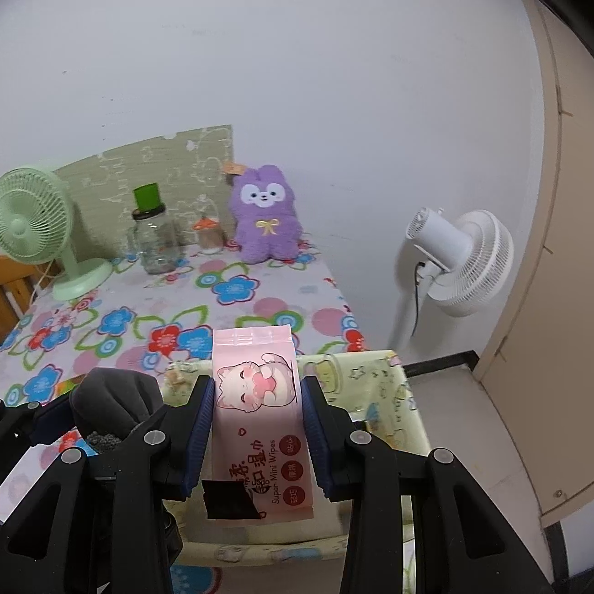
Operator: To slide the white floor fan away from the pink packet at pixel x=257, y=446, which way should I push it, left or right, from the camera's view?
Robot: right
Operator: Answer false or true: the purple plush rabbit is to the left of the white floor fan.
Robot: true
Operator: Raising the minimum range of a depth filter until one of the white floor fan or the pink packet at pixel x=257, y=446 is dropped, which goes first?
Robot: the pink packet
